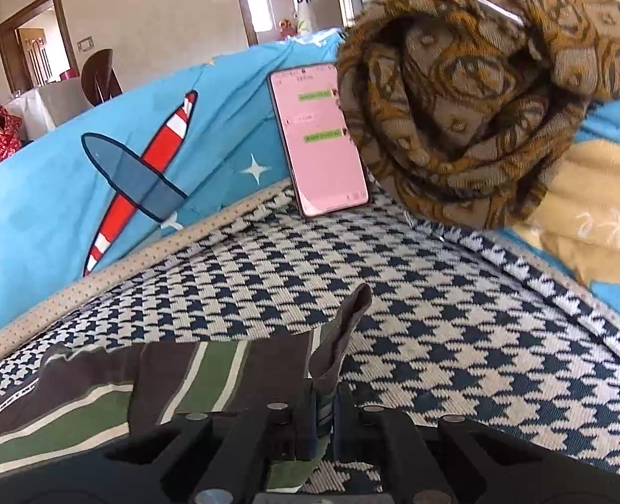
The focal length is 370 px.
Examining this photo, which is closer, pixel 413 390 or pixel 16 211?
pixel 413 390

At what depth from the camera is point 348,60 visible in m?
0.19

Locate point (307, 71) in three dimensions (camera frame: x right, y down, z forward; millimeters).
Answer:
(-4, -191, 360)

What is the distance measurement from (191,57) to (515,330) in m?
3.74

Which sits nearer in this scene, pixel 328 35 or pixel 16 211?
pixel 16 211

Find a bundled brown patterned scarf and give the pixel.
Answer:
[494,91]

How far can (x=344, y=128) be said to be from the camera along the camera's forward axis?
0.37m

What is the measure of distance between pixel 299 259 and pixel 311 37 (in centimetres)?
26.7

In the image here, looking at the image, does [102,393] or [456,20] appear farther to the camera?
[102,393]

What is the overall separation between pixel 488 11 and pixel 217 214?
29.7 centimetres

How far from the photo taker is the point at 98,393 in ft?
0.67

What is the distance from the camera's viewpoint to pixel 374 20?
169mm

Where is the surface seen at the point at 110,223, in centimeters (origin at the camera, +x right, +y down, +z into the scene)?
(-19.9, -3.4, 33.5)

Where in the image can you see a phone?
(319,140)

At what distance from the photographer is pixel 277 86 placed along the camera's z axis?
357 millimetres

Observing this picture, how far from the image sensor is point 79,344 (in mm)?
266

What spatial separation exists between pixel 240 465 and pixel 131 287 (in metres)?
0.31

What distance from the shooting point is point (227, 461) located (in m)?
0.06

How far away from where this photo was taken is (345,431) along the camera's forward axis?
0.09 meters
